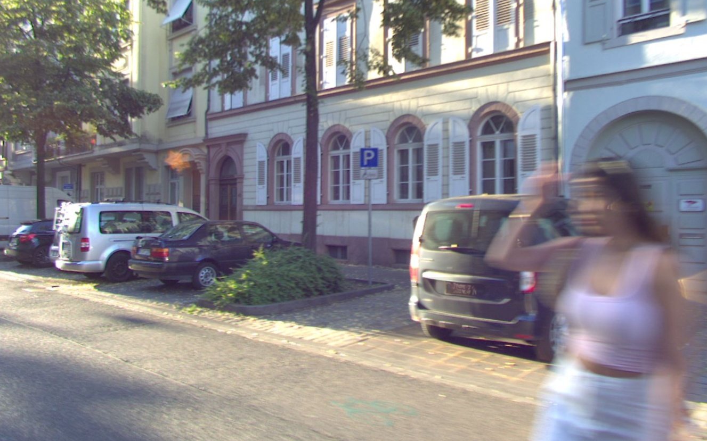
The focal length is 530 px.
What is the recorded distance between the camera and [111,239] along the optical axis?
486 inches

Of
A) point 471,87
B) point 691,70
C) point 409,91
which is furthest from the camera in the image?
point 409,91

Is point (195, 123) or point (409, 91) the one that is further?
point (195, 123)

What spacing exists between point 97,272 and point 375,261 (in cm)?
708

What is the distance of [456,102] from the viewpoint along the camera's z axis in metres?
13.4

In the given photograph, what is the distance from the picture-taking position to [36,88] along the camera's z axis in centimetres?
1976

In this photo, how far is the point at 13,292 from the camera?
37.4ft

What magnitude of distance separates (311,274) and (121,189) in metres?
19.6

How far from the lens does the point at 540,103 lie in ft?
39.1

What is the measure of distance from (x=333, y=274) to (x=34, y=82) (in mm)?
14148

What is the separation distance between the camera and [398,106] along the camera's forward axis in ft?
48.1

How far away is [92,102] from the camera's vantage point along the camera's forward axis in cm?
1701

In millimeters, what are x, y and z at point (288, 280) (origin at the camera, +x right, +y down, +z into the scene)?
(-1111, 992, 9232)

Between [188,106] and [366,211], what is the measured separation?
10752 mm

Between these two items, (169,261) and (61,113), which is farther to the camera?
(61,113)

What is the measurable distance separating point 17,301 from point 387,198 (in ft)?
29.3

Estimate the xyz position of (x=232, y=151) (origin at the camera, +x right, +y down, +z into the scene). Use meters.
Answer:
(-4.47, -2.50, 19.75)

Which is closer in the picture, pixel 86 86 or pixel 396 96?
pixel 396 96

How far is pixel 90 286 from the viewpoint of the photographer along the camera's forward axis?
40.3 ft

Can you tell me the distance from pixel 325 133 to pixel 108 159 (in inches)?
561

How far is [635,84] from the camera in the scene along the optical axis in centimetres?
1055

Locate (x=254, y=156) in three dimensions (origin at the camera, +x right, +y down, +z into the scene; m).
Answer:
(-3.51, -2.23, 18.99)

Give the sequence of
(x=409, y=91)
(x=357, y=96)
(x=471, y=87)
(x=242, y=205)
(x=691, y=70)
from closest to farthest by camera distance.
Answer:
1. (x=691, y=70)
2. (x=471, y=87)
3. (x=409, y=91)
4. (x=357, y=96)
5. (x=242, y=205)
